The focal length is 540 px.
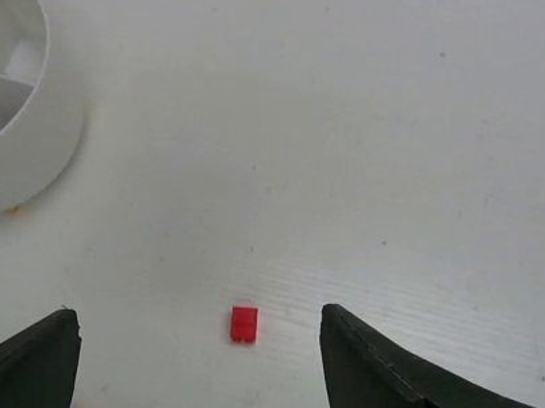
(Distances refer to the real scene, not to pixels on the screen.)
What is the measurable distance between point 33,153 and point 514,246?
1.015 feet

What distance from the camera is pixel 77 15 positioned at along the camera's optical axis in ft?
1.377

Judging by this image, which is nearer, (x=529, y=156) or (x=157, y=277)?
(x=157, y=277)

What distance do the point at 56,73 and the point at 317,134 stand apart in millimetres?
179

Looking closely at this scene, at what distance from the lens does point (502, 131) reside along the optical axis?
0.393 metres

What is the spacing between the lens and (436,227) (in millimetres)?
365

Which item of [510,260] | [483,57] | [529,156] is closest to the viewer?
[510,260]

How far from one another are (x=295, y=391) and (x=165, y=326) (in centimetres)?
9.1

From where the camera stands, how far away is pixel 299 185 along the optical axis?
0.373 meters

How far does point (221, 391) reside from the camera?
32.2cm

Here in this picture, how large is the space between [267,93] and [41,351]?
1.026 feet

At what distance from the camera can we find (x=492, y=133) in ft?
1.286

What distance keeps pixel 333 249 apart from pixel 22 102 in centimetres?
21.3

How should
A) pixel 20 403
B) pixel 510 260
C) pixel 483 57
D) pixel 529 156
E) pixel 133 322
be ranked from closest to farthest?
1. pixel 20 403
2. pixel 133 322
3. pixel 510 260
4. pixel 529 156
5. pixel 483 57

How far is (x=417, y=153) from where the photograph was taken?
385mm

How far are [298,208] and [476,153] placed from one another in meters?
0.130

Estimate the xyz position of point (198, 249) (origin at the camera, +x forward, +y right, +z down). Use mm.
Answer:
(354, -50, 30)

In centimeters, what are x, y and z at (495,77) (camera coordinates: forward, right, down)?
(40.8, 15.9, -9.0)

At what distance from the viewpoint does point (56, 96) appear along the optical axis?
30.6 cm

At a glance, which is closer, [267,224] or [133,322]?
[133,322]

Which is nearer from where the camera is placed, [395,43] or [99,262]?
[99,262]

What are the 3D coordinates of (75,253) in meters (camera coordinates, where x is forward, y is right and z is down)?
(0.350, -0.134, 0.033)

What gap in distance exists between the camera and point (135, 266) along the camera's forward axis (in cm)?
34.9
